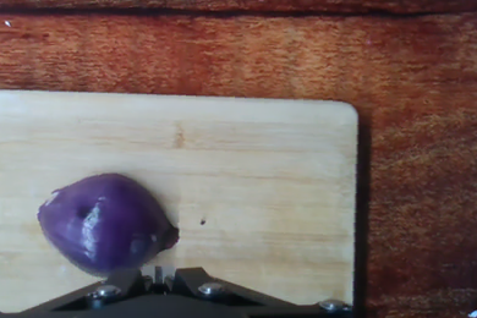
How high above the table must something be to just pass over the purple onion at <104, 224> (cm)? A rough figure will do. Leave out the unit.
5

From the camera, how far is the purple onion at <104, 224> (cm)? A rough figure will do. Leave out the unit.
37

